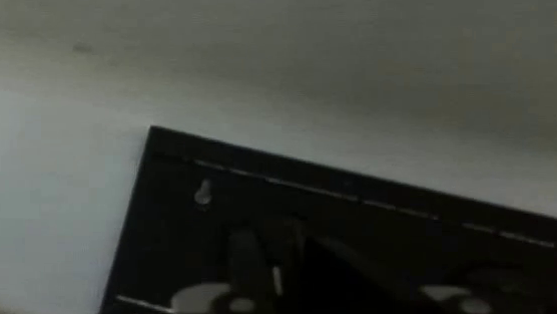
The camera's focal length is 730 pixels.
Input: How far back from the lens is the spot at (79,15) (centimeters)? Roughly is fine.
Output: 17
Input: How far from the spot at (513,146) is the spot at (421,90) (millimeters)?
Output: 26
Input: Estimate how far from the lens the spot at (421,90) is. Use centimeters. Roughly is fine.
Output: 17
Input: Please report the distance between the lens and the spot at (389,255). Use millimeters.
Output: 174
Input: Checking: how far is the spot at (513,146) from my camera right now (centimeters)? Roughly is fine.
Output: 18
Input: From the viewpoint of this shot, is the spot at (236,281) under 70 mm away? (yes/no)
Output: No.
